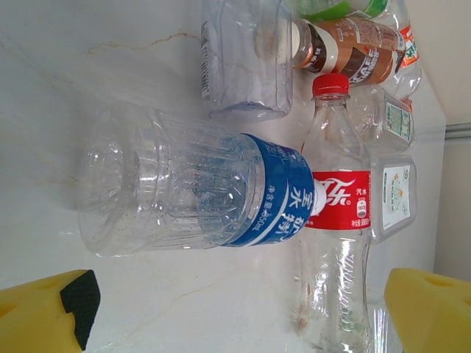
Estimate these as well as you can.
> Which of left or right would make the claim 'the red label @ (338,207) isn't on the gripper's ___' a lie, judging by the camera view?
right
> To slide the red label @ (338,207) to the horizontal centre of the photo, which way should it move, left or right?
left
